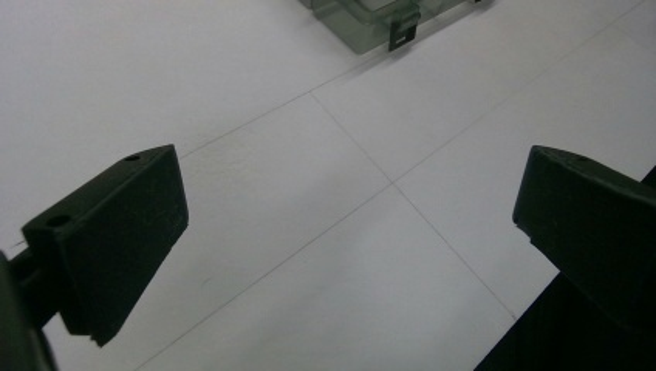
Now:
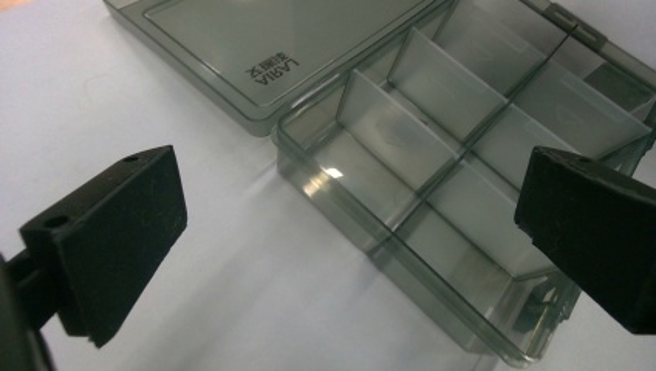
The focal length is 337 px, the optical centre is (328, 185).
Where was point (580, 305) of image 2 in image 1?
[441, 57]
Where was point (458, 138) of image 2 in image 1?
out of view
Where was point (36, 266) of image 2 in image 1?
on the gripper
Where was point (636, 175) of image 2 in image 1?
[512, 11]
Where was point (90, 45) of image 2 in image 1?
out of view
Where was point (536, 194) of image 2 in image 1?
on the gripper
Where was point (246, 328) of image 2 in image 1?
[240, 28]
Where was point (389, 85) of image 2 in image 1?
out of view
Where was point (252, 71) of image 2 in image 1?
out of view
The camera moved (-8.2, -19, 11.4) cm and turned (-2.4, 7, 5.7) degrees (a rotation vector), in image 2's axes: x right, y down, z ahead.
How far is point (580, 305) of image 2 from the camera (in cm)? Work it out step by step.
In image 1: (441, 57)
Lens distortion: small
Corrected for the turn = (441, 57) rotated by (2.4, -7, -5.7) degrees = (385, 36)
Disparity in y = 36 - 305 = -269 px
Pixels from centre = 36 - 185 = -149 px
Depth = (focal length * move down - pixels from centre * move ahead) / disparity = (337 * (-19) - (-149) * 11.4) / (-269) = (-6403 - (-1698.6)) / (-269) = -4704.4 / (-269) = 17.5 cm
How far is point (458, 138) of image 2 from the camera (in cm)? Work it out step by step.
In image 1: out of view, so can't triangulate
Depth by eye ≈ 19.9 cm
